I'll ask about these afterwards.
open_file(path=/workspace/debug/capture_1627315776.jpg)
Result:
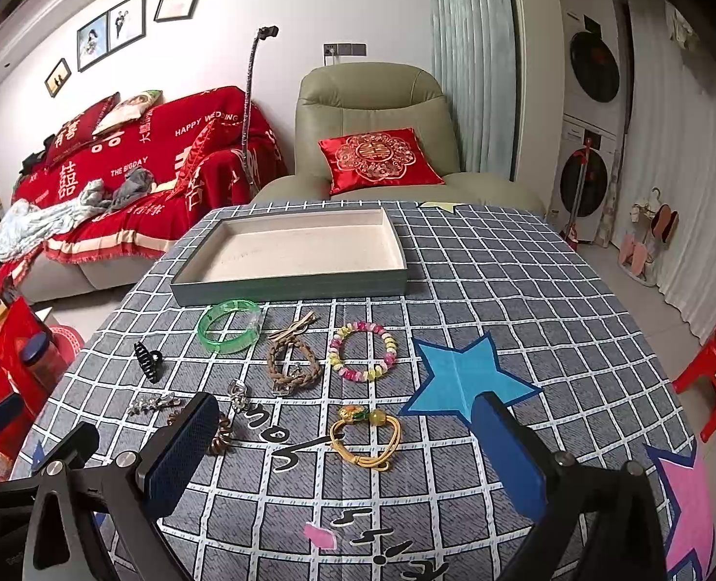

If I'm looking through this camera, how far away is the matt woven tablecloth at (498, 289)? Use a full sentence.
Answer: The matt woven tablecloth at (498, 289) lies at roughly 359 millimeters from the camera.
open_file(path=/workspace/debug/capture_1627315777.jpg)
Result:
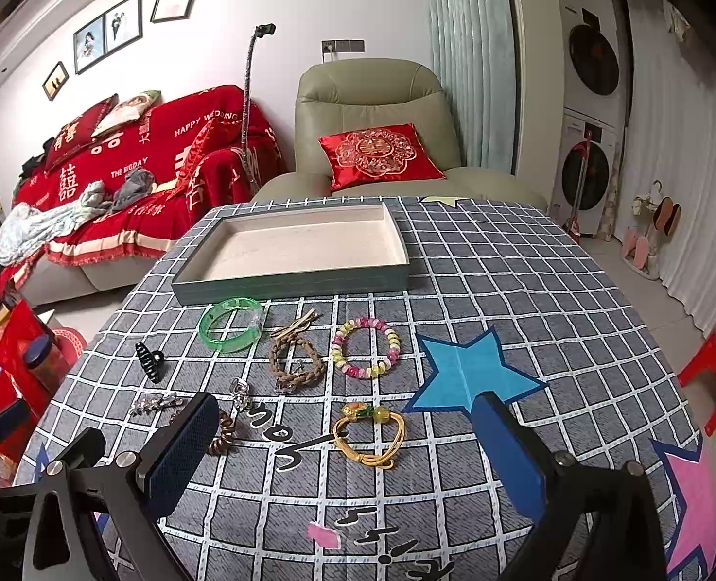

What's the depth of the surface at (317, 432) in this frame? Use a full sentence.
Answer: In this image, the depth of the surface at (317, 432) is roughly 207 millimeters.
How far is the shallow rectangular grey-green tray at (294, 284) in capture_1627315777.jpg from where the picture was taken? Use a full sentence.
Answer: The distance from the camera to the shallow rectangular grey-green tray at (294, 284) in capture_1627315777.jpg comes out to 332 millimeters.
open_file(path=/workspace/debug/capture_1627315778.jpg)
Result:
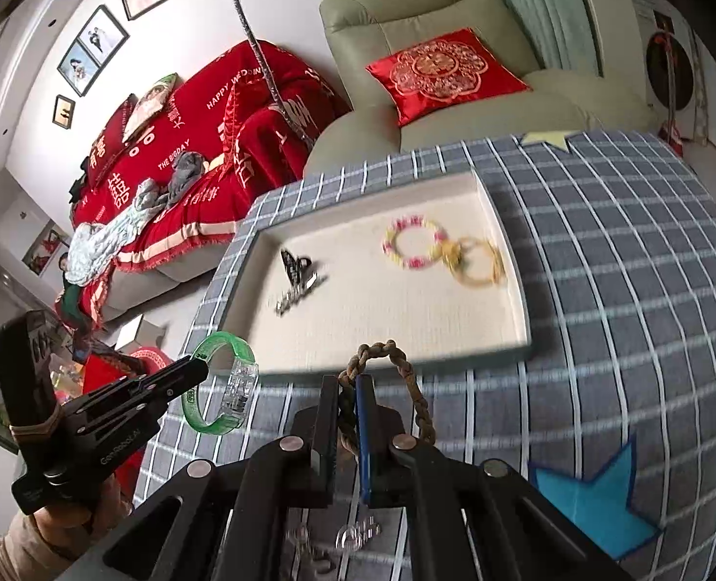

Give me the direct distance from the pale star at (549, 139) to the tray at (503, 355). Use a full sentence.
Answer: The pale star at (549, 139) and the tray at (503, 355) sit about 355 millimeters from each other.
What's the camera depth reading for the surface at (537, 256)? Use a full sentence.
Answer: The distance between the lens and the surface at (537, 256) is 237 millimeters.
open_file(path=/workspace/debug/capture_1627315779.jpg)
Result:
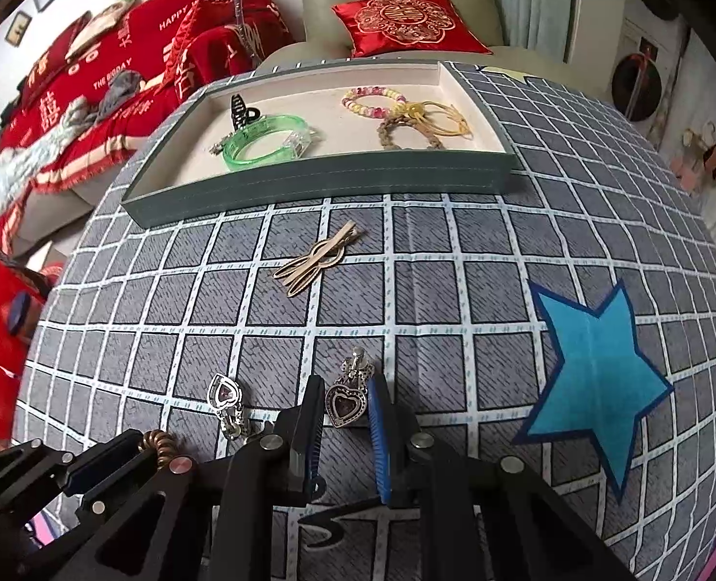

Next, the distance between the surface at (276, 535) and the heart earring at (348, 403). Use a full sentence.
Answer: distance from the surface at (276, 535) to the heart earring at (348, 403) is roughly 73 millimeters
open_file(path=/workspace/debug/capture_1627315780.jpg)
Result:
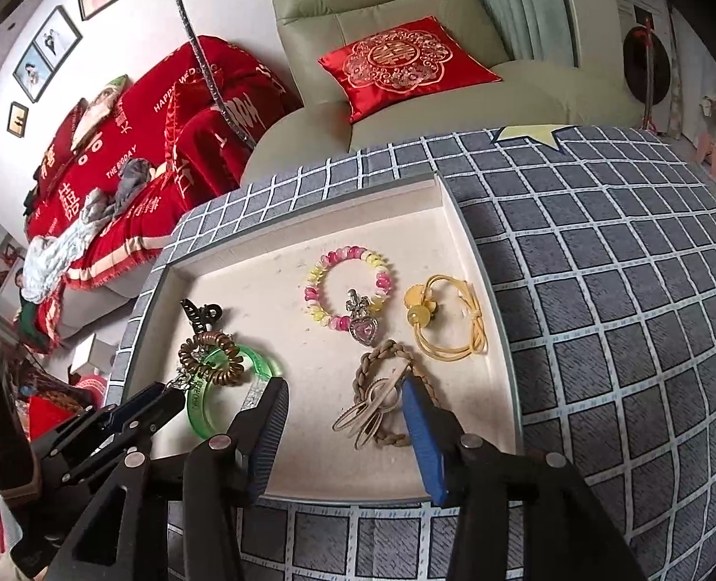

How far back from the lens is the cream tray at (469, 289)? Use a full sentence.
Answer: The camera depth at the cream tray at (469, 289) is 177 millimeters.
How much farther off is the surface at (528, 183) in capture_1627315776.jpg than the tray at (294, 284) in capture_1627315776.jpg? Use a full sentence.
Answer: Seen from the camera, the surface at (528, 183) in capture_1627315776.jpg lies further off than the tray at (294, 284) in capture_1627315776.jpg by about 876 millimeters.
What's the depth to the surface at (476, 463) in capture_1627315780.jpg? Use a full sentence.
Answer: Along the camera's viewing axis, the surface at (476, 463) in capture_1627315780.jpg is 66 millimeters out.
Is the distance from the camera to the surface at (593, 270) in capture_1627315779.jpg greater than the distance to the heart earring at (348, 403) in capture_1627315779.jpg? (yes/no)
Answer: Yes.
